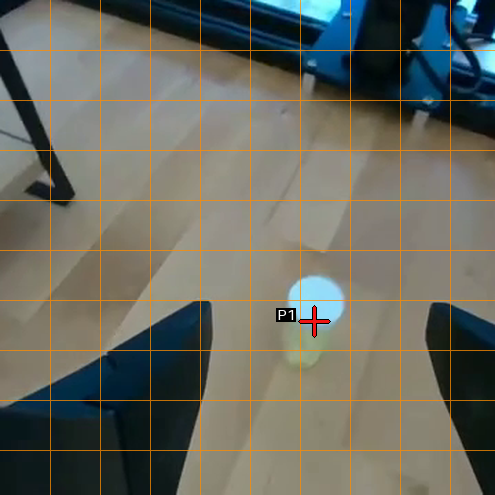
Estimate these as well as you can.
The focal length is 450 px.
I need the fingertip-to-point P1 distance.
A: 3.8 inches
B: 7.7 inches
A
